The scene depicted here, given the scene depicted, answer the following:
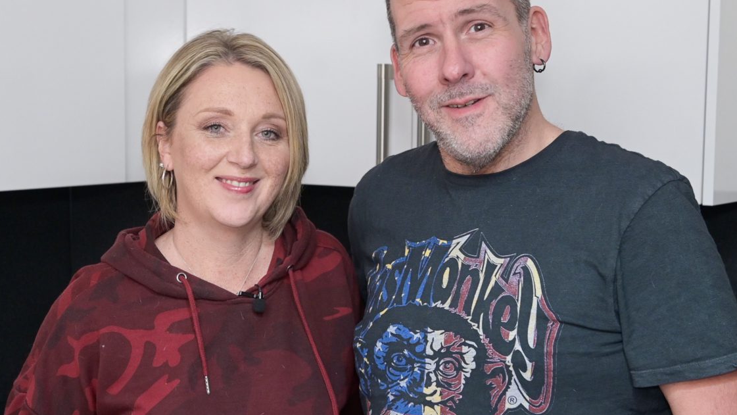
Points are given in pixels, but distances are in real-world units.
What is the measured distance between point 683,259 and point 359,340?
0.45 m

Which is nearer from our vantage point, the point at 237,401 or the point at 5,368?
the point at 237,401

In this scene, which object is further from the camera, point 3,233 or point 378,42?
point 3,233

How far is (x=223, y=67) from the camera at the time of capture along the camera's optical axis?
138 cm

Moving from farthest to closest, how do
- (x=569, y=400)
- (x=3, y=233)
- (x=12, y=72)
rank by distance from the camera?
(x=3, y=233)
(x=12, y=72)
(x=569, y=400)

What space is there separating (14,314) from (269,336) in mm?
1130

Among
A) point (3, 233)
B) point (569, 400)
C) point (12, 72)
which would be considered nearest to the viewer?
point (569, 400)

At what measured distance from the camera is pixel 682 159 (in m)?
1.61

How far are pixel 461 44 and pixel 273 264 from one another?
0.39 meters

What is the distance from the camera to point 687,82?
1.60m

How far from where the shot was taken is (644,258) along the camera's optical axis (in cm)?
121

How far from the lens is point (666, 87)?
162 centimetres

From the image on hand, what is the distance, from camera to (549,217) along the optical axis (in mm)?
1286

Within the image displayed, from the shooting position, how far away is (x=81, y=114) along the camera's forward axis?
192 cm

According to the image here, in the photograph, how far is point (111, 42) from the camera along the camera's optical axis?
197cm

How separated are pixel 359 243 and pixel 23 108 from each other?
0.68m

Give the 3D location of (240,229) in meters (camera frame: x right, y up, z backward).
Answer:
(-0.18, -0.03, -1.42)

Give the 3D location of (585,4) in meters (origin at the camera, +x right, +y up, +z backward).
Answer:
(0.34, 0.32, -1.67)

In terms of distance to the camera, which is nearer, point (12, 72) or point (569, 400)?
point (569, 400)

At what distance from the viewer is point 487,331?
1.28 metres

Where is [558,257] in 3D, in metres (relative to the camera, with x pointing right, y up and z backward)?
(0.23, -0.06, -1.26)

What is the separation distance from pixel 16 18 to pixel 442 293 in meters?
0.94

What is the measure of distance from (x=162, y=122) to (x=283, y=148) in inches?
6.9
